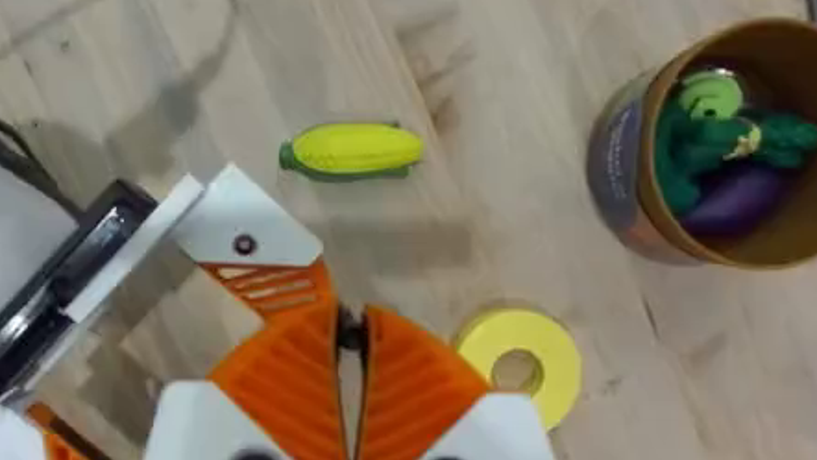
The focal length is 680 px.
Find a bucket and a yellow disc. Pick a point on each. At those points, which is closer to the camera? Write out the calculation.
Bucket: pixel (806, 72), depth ≈ 39.2 cm
Yellow disc: pixel (511, 329), depth ≈ 45.1 cm
Compare the depths: 39.2 < 45.1
Answer: bucket
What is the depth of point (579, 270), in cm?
46.6
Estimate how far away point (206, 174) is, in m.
0.444
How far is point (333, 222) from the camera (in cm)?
45.2
